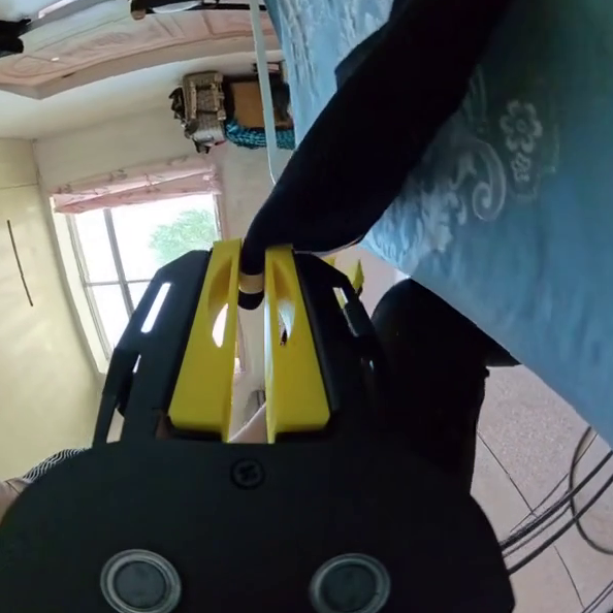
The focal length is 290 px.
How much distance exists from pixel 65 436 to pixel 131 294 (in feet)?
8.045

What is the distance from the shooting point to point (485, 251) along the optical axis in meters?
0.249

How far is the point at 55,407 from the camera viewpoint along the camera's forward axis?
303.2 centimetres

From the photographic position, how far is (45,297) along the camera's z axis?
2969mm

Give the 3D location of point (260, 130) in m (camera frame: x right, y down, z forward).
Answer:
(-0.377, -1.583, 2.296)

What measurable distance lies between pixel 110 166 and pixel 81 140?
59.2 cm

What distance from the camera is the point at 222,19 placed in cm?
116.8

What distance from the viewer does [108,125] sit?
249.3cm

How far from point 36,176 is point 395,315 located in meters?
4.598

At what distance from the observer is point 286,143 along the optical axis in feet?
8.565

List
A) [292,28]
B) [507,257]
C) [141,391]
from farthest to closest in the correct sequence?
[292,28], [507,257], [141,391]

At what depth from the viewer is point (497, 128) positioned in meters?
0.190

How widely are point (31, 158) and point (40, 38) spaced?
2809 millimetres

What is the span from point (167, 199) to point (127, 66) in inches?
67.79

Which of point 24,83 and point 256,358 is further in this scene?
point 256,358

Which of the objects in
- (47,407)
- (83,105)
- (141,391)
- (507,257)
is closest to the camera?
(141,391)

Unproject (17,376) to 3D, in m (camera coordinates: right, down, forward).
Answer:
(-3.374, 1.058, 2.359)

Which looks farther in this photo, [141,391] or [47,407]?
[47,407]

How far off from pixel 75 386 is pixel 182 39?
4.794 metres

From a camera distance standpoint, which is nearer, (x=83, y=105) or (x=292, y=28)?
(x=292, y=28)

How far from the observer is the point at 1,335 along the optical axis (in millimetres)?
2145

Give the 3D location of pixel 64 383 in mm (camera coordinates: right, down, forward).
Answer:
(-3453, 1324, 3299)

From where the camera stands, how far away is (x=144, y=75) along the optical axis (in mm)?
1656
